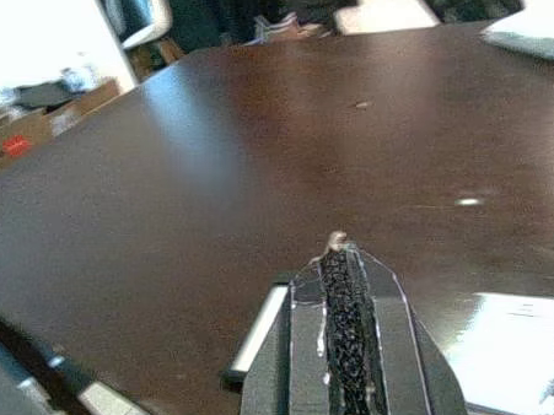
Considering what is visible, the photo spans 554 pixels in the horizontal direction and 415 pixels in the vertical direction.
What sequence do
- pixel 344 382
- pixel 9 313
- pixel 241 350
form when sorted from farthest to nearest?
pixel 9 313
pixel 241 350
pixel 344 382

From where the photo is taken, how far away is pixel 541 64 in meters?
0.56

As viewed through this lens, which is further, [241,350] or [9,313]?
[9,313]

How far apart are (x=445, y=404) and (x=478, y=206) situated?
34.5 centimetres

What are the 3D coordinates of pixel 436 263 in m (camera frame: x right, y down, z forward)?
(0.112, 0.040, 0.350)

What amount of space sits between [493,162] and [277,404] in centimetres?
40.8

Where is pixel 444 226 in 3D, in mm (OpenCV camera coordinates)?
(127, 15, 380)

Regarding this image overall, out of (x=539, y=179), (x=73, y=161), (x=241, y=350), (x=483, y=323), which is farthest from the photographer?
(x=73, y=161)

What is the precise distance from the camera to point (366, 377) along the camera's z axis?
7.2cm

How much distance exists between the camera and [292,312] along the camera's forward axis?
0.09 meters

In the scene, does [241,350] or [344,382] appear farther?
[241,350]

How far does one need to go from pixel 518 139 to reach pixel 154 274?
346 mm

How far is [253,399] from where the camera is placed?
0.240ft

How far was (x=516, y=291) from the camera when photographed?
12.13 inches

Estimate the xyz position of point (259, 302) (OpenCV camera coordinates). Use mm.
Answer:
(-13, 72, 374)

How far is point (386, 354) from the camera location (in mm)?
75

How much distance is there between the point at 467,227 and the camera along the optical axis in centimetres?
37.0

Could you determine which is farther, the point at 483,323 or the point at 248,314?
the point at 248,314

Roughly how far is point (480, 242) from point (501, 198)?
0.178ft

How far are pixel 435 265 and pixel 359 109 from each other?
0.973 ft

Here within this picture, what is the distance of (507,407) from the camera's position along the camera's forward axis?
249 mm

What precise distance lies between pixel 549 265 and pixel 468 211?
80 mm

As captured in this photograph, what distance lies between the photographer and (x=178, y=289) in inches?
16.45
